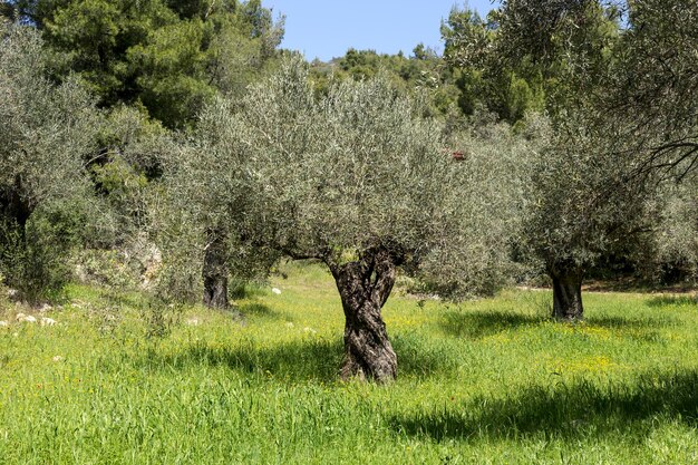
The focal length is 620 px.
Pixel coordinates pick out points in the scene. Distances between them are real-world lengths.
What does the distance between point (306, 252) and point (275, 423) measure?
3.58 meters

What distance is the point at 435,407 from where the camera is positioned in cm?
862

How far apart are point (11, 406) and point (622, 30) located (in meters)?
9.41

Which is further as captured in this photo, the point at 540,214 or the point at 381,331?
the point at 540,214

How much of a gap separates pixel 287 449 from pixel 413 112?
7349 mm

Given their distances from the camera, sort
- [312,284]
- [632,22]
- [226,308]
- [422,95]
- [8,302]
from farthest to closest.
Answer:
1. [312,284]
2. [226,308]
3. [8,302]
4. [422,95]
5. [632,22]

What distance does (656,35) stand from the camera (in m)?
7.86

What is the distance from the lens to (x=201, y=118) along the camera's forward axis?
13.0 metres

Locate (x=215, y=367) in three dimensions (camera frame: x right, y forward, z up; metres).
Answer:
(-2.26, 10.54, -2.29)

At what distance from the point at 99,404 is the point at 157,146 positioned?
1917 centimetres

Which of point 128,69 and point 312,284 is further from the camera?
point 312,284

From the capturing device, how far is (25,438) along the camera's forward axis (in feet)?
22.0

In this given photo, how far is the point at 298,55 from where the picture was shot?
11062mm

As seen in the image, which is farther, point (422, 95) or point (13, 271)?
point (13, 271)

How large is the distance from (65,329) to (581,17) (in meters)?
12.8

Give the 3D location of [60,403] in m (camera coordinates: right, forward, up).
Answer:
(-3.75, 8.08, -2.22)

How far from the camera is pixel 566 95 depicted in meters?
9.27

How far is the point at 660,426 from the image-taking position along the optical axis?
7211 mm

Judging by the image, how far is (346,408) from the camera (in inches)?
320

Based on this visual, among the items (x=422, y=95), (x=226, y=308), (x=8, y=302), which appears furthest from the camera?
(x=226, y=308)

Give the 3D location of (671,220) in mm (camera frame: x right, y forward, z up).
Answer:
(10555, 20312, 401)

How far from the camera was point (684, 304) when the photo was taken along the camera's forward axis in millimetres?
24531

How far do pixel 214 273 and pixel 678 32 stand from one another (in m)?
8.21
